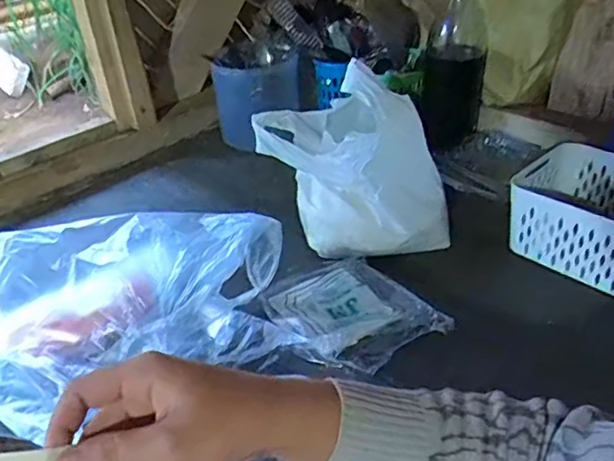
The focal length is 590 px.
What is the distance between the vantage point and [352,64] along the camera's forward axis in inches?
25.07

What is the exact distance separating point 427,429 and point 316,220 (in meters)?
0.382

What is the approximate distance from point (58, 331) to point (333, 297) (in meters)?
0.278

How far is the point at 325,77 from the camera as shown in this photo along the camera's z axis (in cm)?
98.3

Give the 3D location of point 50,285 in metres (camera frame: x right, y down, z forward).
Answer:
(-0.251, 0.054, 0.573)

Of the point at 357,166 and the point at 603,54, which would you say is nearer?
the point at 357,166

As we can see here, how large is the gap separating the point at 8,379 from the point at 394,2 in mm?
786

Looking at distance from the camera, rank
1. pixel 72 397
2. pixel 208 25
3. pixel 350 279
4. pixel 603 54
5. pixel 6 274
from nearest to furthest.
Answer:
pixel 72 397 → pixel 6 274 → pixel 350 279 → pixel 603 54 → pixel 208 25

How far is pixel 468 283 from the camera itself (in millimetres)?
731

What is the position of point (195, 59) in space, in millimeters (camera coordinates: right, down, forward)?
(-182, -281, 962)

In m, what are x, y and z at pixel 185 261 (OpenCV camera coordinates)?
(-0.122, 0.030, 0.586)

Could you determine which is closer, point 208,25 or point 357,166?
point 357,166

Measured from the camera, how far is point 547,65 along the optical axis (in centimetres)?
93.2

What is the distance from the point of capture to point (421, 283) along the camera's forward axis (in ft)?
2.278

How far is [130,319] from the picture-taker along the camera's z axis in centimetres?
55.0

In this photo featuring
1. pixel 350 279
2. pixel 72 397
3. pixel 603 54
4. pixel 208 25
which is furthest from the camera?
pixel 208 25

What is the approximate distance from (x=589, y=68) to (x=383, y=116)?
435mm

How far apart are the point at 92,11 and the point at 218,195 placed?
313 millimetres

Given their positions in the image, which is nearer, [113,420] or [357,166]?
[113,420]

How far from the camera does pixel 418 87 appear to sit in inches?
36.17

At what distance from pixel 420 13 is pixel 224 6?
0.364 metres

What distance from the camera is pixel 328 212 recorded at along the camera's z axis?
2.268 feet

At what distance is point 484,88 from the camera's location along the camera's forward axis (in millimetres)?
943
